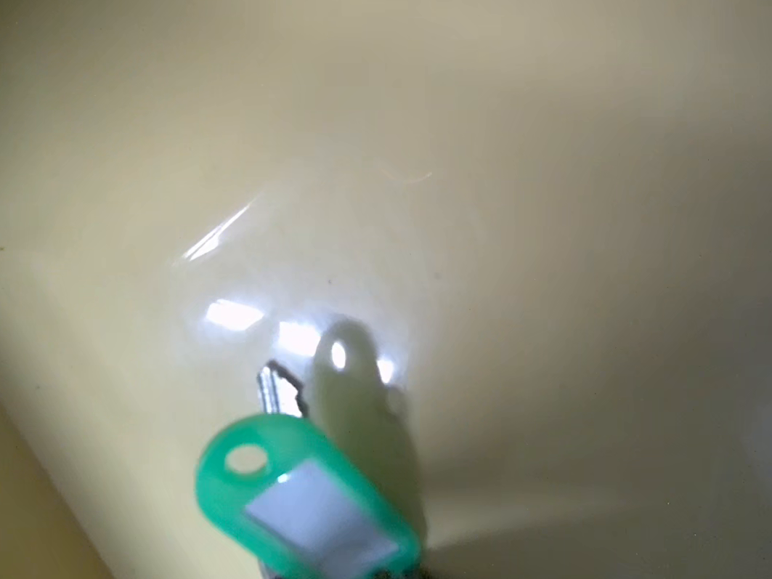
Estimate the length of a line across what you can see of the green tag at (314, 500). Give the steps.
Physical span ≈ 2.3 cm
Opposite edges: (258, 557), (351, 464)
Span in the image = √((351 − 258)² + (557 − 464)²) = 132 px
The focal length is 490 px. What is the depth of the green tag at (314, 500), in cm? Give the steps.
Distance = focal length × physical span ÷ span in the image = 490 × 2.3 ÷ 132 = 8.5 cm
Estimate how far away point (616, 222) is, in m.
0.07
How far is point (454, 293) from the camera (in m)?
0.08
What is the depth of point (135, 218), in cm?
9.3
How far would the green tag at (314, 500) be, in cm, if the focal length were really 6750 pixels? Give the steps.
Distance = focal length × physical span ÷ span in the image = 6750 × 2.3 ÷ 132 = 117.6 cm
